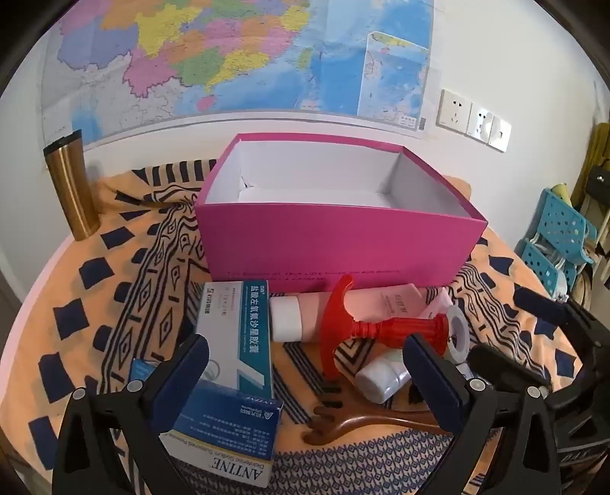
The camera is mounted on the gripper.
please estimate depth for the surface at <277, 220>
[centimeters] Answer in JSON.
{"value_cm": 18.0}
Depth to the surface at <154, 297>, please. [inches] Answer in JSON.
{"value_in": 8.5}
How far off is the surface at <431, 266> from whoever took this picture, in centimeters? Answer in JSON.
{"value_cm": 23.5}
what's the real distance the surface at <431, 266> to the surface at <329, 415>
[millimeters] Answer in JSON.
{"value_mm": 187}
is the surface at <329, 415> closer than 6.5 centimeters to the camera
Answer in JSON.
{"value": false}
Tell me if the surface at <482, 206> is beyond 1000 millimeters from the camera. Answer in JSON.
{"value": false}
